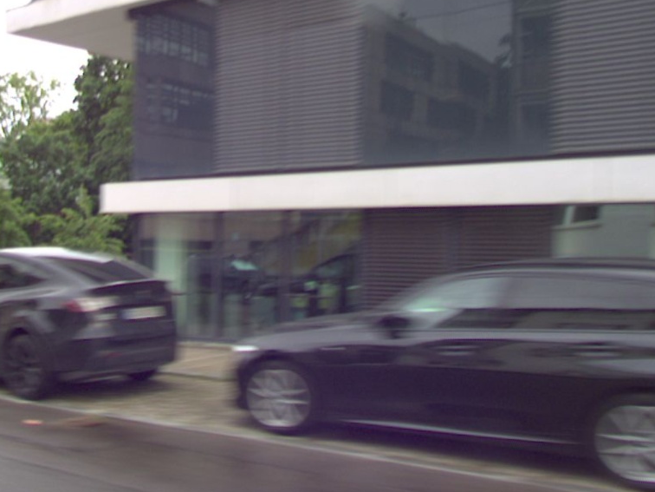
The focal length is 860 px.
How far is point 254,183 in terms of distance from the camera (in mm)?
13423

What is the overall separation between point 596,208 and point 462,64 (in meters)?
2.63

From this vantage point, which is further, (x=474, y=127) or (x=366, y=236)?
(x=366, y=236)

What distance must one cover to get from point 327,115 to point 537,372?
7.62m

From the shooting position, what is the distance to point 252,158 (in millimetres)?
13820

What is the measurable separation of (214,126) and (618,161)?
20.7ft

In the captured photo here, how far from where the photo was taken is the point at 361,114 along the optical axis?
1281 cm

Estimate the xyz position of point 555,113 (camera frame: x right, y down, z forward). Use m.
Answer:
(2.74, -1.58, 11.39)

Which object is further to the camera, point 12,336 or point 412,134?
point 412,134

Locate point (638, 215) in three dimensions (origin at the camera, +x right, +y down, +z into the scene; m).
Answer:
(3.81, -0.37, 11.77)

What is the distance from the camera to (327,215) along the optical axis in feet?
49.3

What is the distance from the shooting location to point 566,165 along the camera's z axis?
36.3ft

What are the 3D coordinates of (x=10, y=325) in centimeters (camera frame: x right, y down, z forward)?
(-340, 84, 890)

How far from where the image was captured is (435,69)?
40.3ft

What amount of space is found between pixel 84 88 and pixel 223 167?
5602 cm

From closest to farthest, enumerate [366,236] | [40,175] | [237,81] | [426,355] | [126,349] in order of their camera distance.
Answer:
[426,355] → [126,349] → [366,236] → [237,81] → [40,175]

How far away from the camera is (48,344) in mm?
8645

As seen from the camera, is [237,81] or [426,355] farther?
[237,81]

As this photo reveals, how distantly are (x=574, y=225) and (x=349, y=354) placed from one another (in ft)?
18.5

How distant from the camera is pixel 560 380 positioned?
20.0ft

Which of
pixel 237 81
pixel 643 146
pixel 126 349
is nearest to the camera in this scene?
pixel 126 349

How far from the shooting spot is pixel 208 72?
1422cm

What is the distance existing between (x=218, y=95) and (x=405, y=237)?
3798 mm
